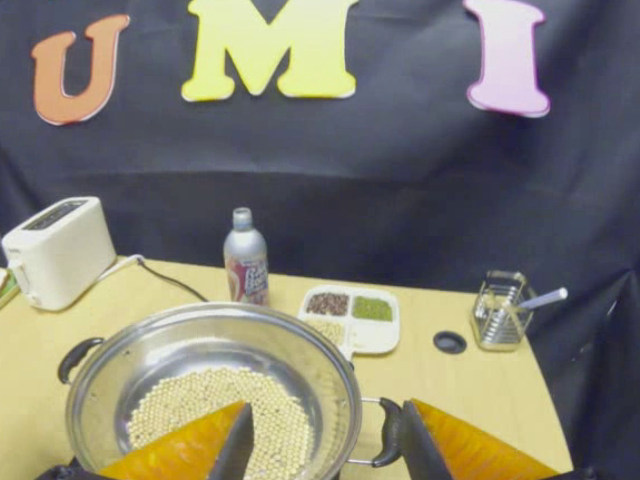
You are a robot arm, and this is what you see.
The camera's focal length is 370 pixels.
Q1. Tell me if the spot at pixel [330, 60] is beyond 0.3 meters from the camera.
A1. yes

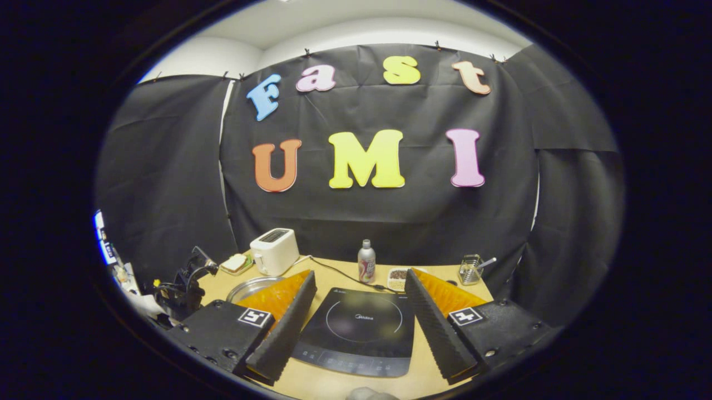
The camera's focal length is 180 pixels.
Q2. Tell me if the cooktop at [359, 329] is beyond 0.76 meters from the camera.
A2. no

